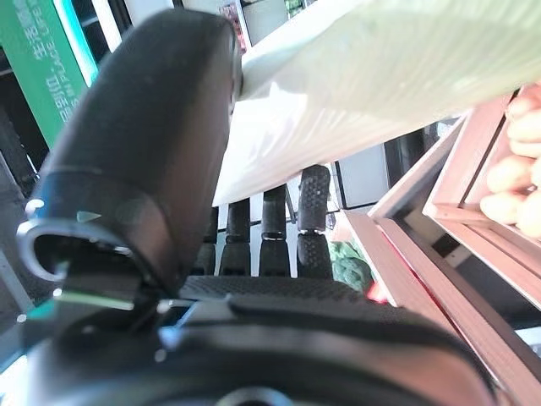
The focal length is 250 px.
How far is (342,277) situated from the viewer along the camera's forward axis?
21.60 inches

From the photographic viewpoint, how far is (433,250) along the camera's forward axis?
45.0cm

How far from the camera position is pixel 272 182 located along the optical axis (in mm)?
139

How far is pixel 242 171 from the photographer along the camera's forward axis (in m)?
0.138

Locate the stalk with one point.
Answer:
(380, 85)
